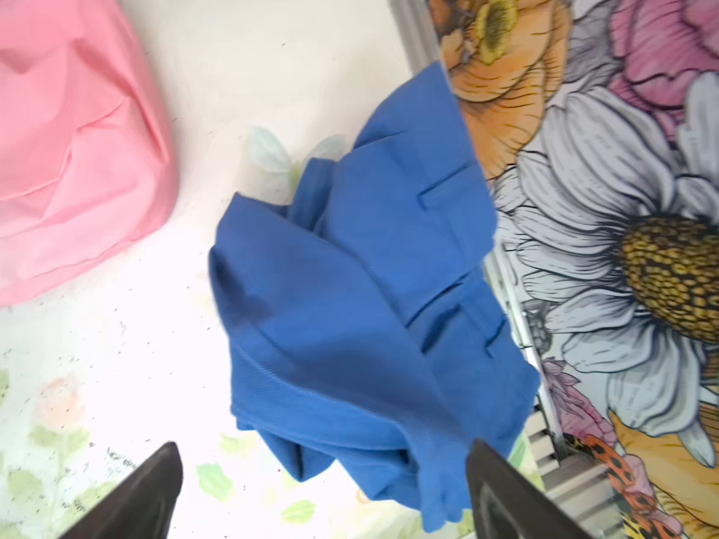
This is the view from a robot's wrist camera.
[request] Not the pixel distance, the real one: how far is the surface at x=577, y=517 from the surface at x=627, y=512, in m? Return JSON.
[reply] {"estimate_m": 0.054}
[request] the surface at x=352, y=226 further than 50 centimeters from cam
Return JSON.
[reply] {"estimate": false}
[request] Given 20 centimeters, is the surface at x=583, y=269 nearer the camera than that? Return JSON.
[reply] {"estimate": false}
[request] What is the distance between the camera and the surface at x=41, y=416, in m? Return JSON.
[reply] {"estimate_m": 0.246}
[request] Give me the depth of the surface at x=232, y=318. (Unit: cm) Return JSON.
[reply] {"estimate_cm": 19.0}
